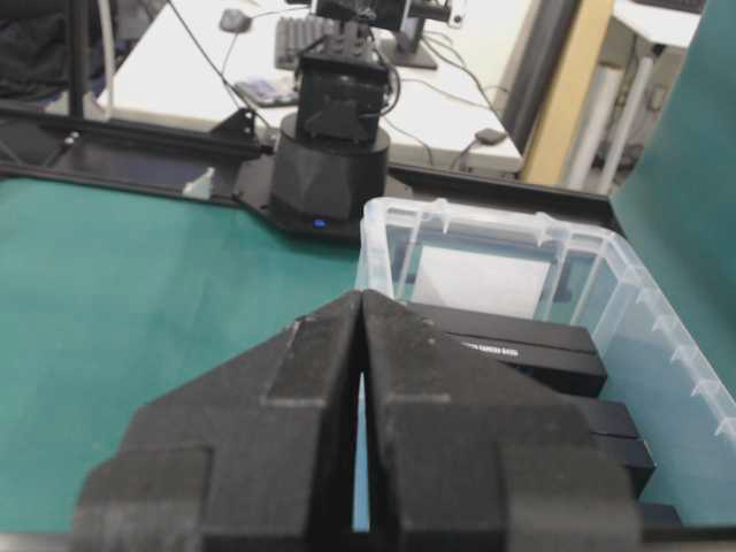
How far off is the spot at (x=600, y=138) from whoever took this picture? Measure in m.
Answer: 2.518
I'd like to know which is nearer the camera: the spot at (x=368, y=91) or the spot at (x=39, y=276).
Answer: spot at (x=39, y=276)
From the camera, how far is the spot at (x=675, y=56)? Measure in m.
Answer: 2.477
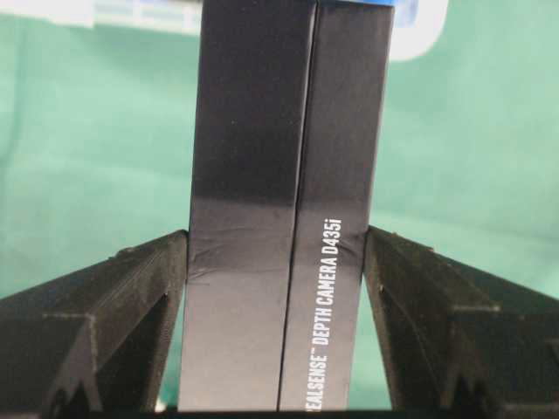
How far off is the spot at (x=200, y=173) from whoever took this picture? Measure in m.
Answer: 0.149
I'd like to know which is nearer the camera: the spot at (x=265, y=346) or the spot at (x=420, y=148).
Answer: spot at (x=265, y=346)
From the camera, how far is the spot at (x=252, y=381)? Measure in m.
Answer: 0.168
